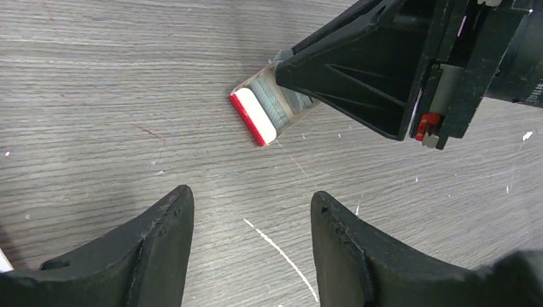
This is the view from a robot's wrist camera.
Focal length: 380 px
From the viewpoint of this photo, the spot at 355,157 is 11 inches away.
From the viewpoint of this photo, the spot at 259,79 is 9 inches away.
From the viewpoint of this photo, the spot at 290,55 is 9 inches away.
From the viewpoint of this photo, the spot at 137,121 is 8 inches away.
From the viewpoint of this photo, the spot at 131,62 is 8 inches away.
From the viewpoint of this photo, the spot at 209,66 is 9 inches away.
